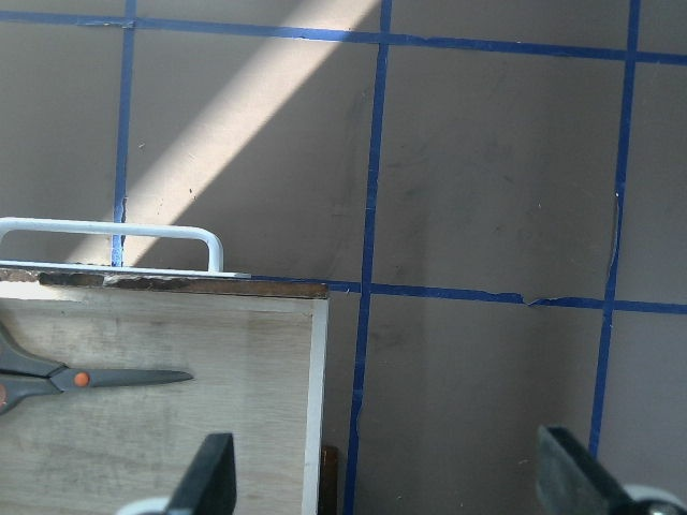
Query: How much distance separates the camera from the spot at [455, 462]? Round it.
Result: about 49 cm
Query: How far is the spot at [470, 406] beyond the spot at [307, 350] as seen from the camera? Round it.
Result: about 12 cm
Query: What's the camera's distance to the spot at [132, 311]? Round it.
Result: about 37 cm
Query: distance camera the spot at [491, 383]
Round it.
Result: about 49 cm
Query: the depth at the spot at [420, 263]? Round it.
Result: about 48 cm
